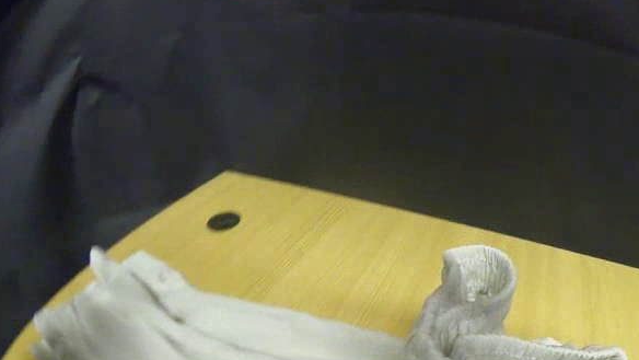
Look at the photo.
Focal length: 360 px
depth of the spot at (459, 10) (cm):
35.8
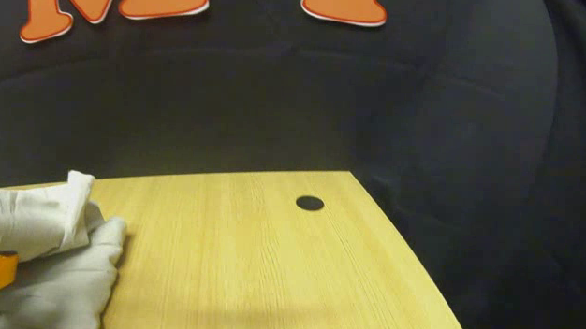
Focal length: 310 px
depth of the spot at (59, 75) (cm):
42.4
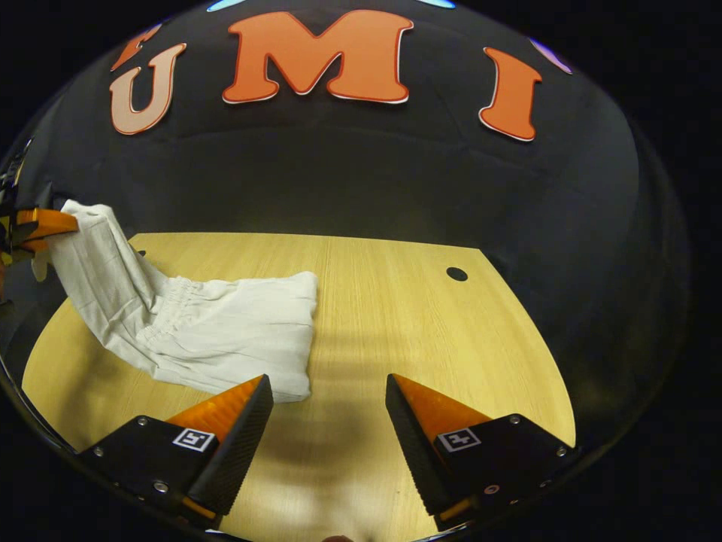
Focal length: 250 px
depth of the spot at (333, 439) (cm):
21.7
